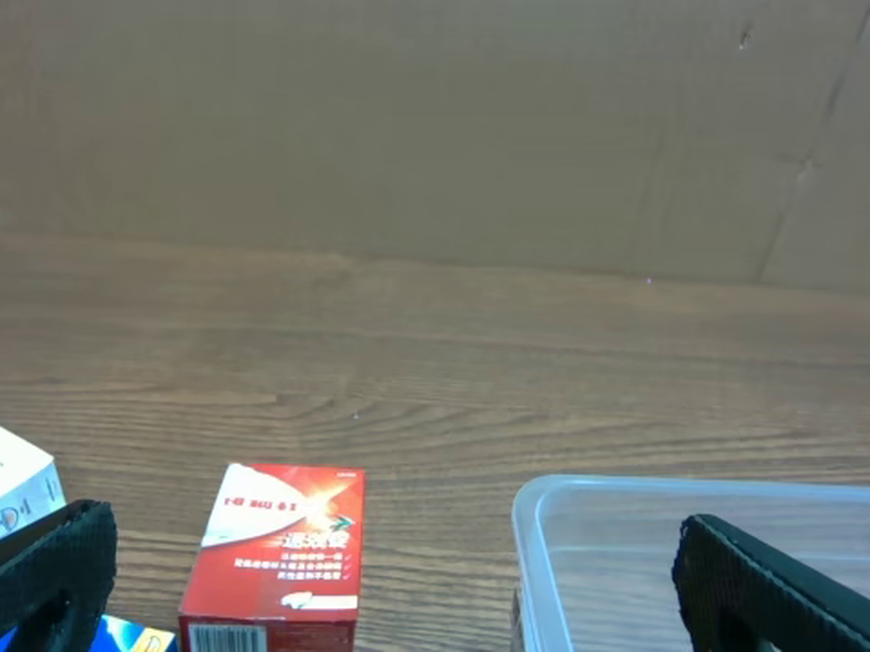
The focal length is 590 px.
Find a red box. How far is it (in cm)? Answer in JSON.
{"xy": [272, 591], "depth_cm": 24.3}
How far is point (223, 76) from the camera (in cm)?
53.3
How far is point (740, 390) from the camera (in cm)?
44.8
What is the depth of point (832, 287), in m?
0.630
